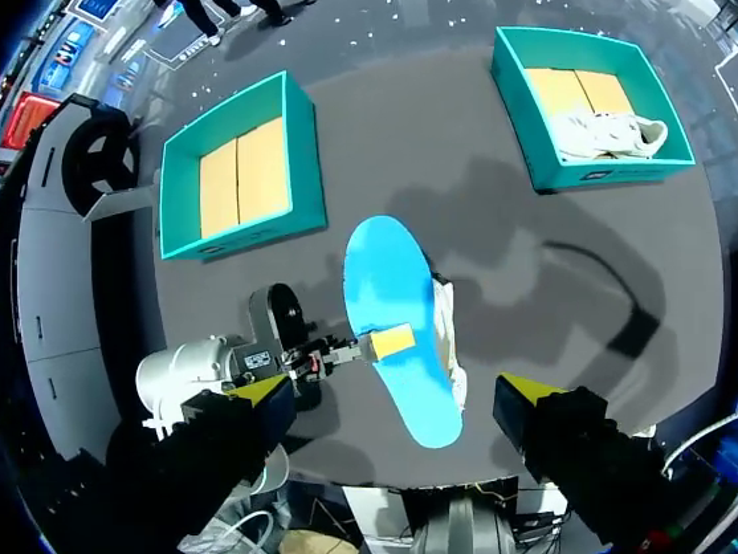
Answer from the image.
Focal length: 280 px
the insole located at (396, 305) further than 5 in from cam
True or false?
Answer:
True.
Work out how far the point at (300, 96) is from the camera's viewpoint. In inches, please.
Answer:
18.7 in.
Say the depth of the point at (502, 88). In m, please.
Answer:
0.420 m.
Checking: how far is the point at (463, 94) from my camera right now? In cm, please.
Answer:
46.7 cm.
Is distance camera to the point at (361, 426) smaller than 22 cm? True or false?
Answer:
False.
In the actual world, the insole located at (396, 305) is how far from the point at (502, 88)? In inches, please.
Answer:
19.3 in.
